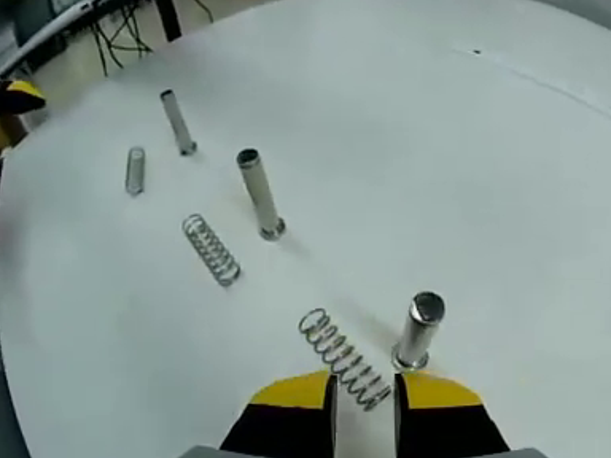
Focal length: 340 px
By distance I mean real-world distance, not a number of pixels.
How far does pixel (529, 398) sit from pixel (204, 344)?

6.3 in

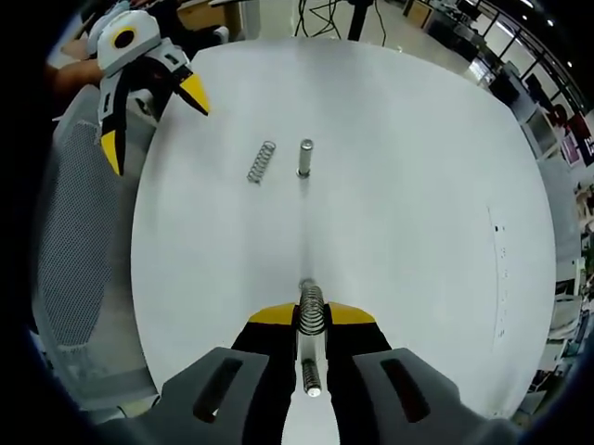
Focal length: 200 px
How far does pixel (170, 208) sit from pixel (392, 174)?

11.2 in

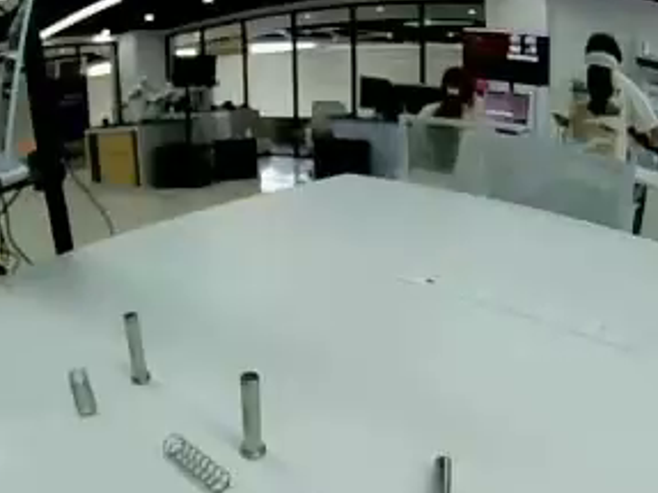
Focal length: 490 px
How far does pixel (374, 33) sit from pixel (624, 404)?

233.4 in

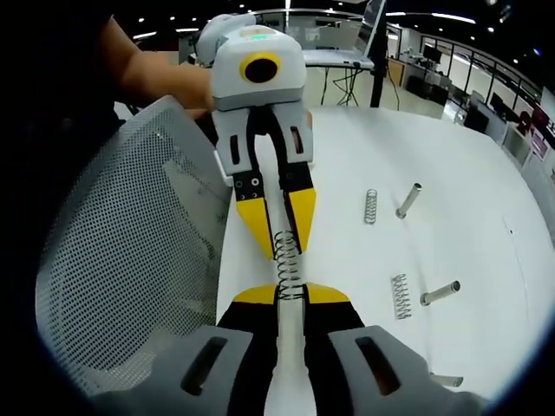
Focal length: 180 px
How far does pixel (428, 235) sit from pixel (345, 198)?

5.4 in

